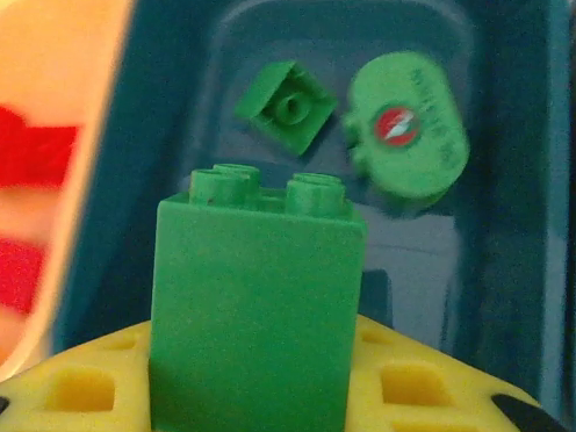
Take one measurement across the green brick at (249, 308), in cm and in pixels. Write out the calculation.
Real size ≈ 3.0 cm
Edges: (153, 298), (354, 320)
Size in pixels = √((354 - 153)² + (320 - 298)²) = 202 px
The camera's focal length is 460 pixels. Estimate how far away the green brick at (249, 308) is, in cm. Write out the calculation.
Depth = focal length × real size / size in pixels = 460 × 3.0 / 202 = 6.8 cm
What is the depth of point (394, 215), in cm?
20.6
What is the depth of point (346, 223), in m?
0.066
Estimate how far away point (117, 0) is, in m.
0.190
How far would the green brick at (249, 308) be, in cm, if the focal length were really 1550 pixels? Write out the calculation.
Depth = focal length × real size / size in pixels = 1550 × 3.0 / 202 = 23.0 cm
